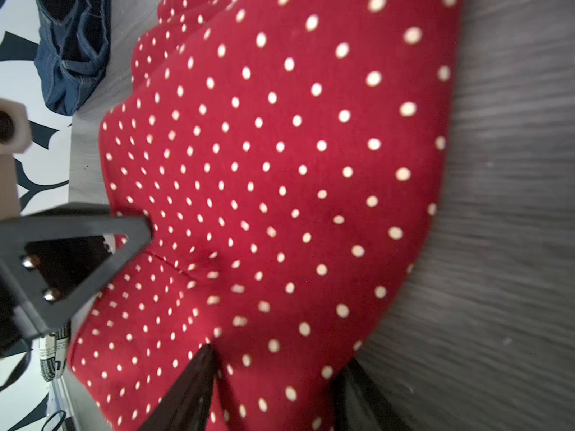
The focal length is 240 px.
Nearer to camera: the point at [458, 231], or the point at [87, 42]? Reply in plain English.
Out of the point at [458, 231] and the point at [87, 42], closest to the camera is the point at [458, 231].
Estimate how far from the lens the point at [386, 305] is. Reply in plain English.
The depth of the point at [386, 305] is 0.085 metres.
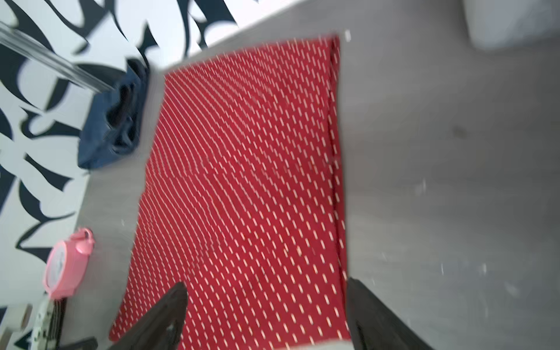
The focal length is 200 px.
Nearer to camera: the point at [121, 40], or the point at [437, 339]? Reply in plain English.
Out of the point at [121, 40] and the point at [437, 339], closest to the camera is the point at [437, 339].
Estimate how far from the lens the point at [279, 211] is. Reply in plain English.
The depth of the point at [279, 211] is 0.251 metres.
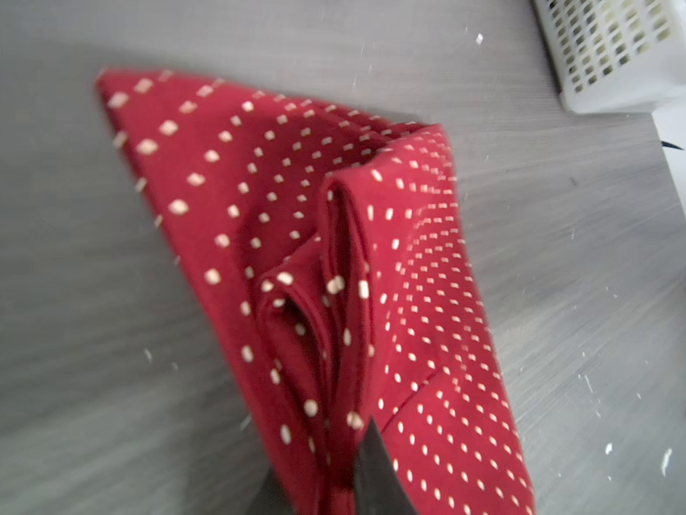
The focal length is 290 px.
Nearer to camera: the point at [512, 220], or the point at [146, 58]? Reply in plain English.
Out of the point at [512, 220] and the point at [146, 58], closest to the camera is the point at [146, 58].
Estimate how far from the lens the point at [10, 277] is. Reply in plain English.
The depth of the point at [10, 277] is 0.111 metres.
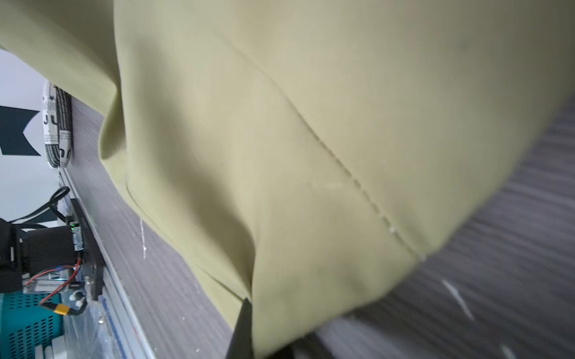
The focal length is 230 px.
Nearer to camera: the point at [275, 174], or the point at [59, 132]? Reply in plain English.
Out of the point at [275, 174] and the point at [59, 132], closest to the camera is the point at [275, 174].
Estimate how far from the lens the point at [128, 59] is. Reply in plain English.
The depth of the point at [128, 59] is 0.116 metres.
